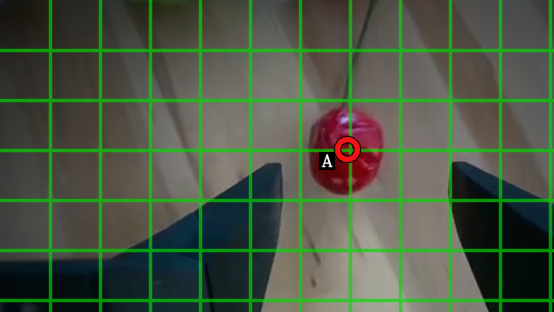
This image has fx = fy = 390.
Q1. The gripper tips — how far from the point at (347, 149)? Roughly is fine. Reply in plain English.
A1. Approximately 11 mm.

